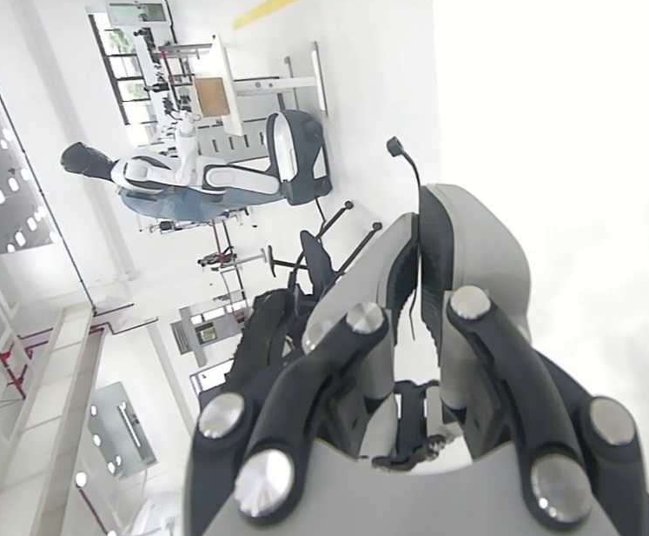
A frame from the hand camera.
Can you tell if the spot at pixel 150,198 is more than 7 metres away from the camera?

No.

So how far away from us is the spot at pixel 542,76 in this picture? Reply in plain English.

The estimated depth of the spot at pixel 542,76 from the camera is 0.27 metres.

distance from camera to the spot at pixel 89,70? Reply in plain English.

The z-distance from the camera to the spot at pixel 89,70 is 5.97 metres.

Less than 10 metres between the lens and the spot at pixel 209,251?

Yes.

